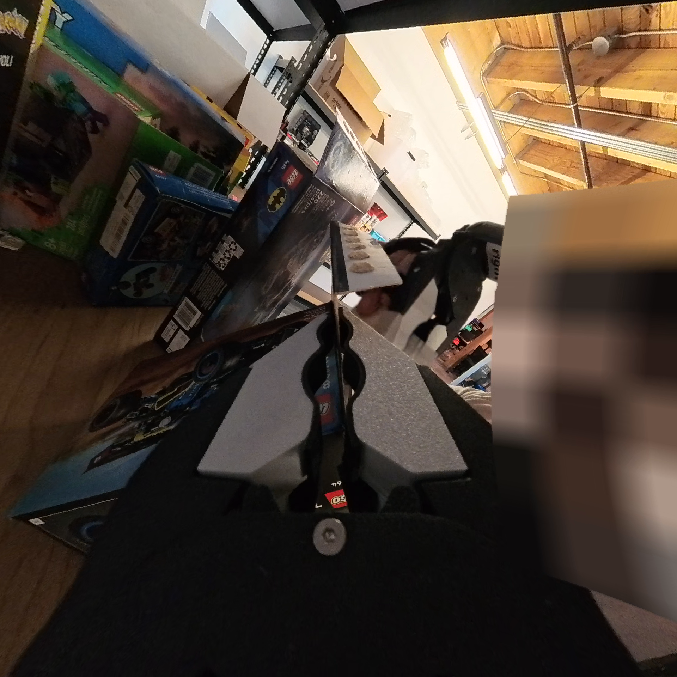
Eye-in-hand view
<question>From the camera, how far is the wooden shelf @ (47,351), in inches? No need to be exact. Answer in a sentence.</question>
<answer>From the lens, the wooden shelf @ (47,351) is about 10 inches away.</answer>
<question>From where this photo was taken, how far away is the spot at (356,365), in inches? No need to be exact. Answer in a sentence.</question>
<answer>Seen from the camera, the spot at (356,365) lies at a depth of 4 inches.</answer>
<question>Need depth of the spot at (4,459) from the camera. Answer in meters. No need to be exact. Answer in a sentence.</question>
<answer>The distance between the lens and the spot at (4,459) is 0.19 meters.</answer>
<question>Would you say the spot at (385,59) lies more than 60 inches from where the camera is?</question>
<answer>yes</answer>
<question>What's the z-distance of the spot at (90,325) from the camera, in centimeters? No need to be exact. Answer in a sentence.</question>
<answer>The estimated depth of the spot at (90,325) from the camera is 30 centimeters.</answer>
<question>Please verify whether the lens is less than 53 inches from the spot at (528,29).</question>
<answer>no</answer>
